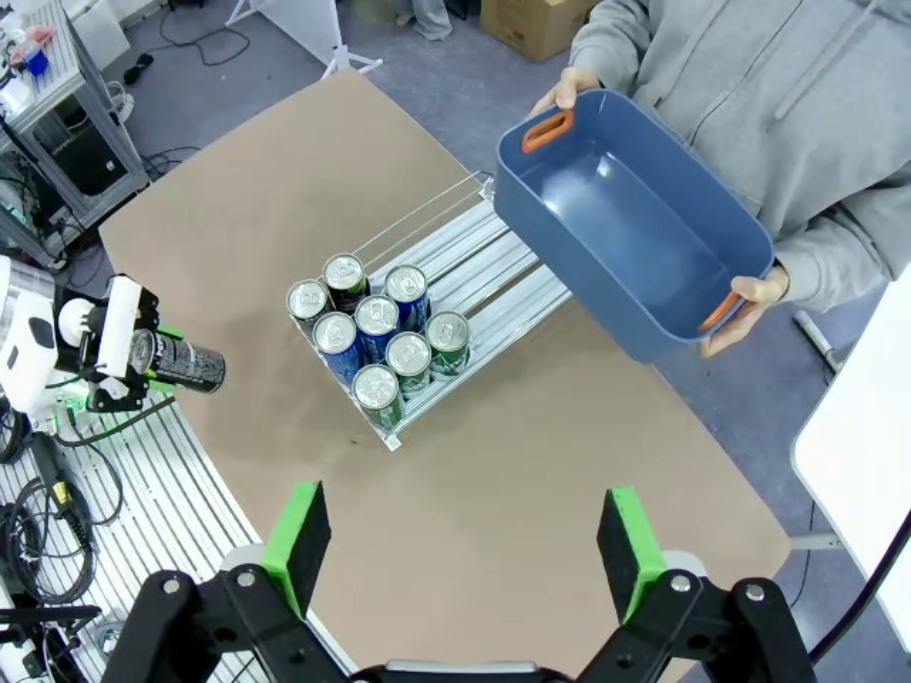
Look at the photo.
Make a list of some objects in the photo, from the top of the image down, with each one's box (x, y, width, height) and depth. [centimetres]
1. metal can rack: [353, 174, 218, 277]; 76.5 cm
2. blue soda can: [384, 265, 47, 68]; 60.4 cm
3. blue soda can: [354, 295, 45, 69]; 58.7 cm
4. blue soda can: [313, 312, 51, 74]; 58.0 cm
5. green soda can: [426, 312, 44, 69]; 58.6 cm
6. green soda can: [386, 332, 45, 68]; 57.6 cm
7. green soda can: [352, 364, 52, 67]; 56.3 cm

